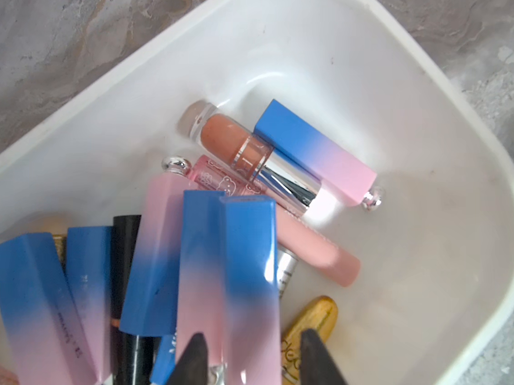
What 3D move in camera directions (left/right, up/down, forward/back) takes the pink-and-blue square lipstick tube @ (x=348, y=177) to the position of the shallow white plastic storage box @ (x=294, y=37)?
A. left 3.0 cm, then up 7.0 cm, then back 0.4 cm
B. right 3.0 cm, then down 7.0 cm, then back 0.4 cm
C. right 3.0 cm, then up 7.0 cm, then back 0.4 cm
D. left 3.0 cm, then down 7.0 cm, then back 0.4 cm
A
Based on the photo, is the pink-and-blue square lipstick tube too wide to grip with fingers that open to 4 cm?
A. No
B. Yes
A
